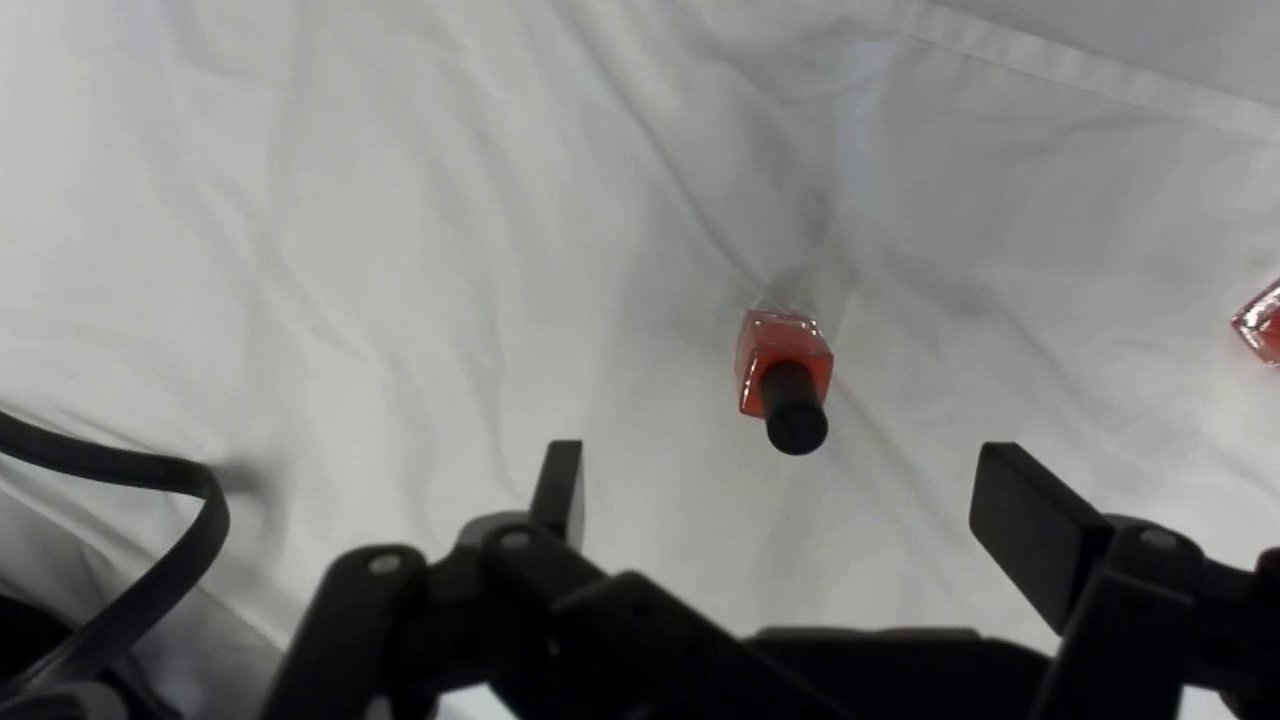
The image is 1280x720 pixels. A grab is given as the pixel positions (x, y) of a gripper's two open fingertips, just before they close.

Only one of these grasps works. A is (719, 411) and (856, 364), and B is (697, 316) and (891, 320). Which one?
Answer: A

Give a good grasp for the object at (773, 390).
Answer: [[724, 411], [849, 361]]

